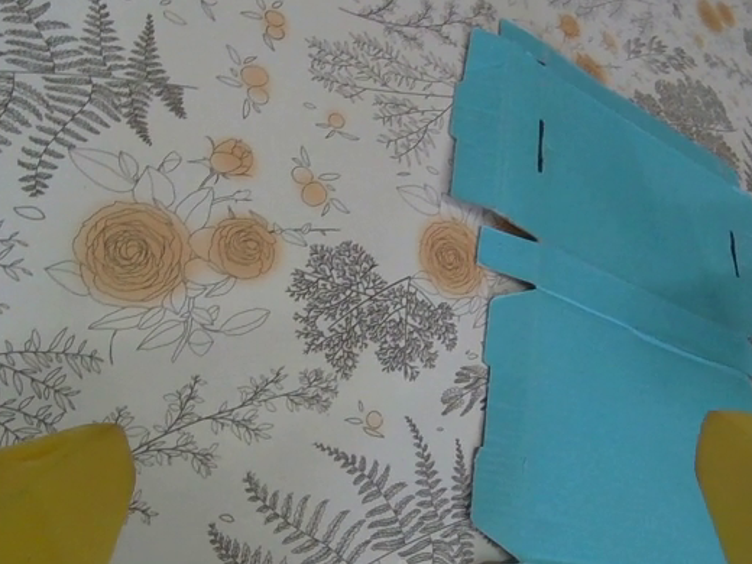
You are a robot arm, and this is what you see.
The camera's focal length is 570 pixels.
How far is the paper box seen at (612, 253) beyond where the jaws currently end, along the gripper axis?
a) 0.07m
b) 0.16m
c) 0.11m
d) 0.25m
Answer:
d
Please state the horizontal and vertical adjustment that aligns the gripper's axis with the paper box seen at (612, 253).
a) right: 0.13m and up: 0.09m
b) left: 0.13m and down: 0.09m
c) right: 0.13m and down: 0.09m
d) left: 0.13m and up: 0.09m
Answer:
c
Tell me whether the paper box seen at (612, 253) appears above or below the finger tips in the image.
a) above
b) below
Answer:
a
